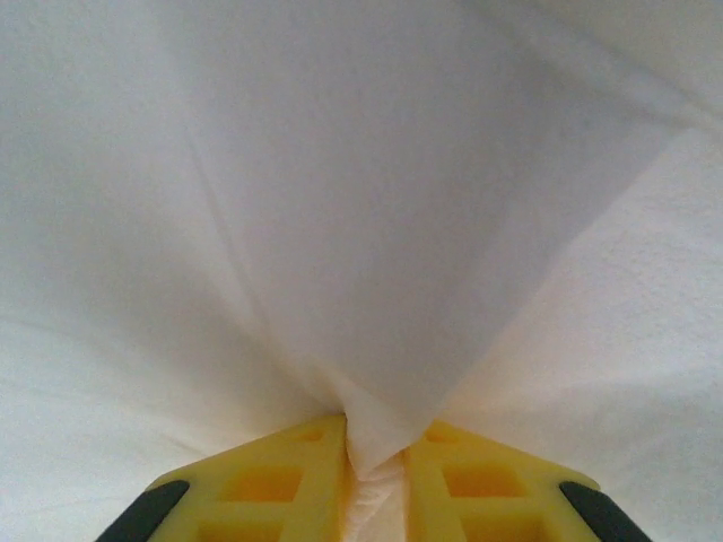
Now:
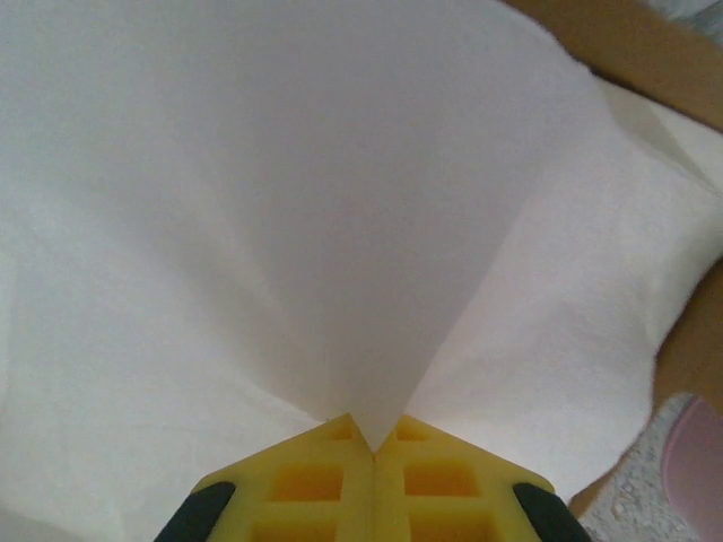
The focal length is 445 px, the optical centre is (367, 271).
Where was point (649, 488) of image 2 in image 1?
out of view
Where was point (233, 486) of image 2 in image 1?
on the gripper
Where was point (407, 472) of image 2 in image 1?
on the gripper
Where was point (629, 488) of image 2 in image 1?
out of view
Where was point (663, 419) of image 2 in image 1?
out of view
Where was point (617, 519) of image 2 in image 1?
out of view
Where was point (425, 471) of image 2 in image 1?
on the gripper
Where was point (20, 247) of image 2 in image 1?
out of view
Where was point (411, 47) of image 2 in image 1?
out of view
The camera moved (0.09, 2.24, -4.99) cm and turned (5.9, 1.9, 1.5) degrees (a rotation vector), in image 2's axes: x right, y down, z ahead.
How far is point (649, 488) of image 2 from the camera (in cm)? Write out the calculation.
In image 1: out of view, so can't triangulate
Depth by eye ≈ 18.1 cm
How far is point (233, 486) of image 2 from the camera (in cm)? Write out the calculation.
In image 1: it moves with the camera, so can't triangulate
Depth by eye ≈ 6.2 cm
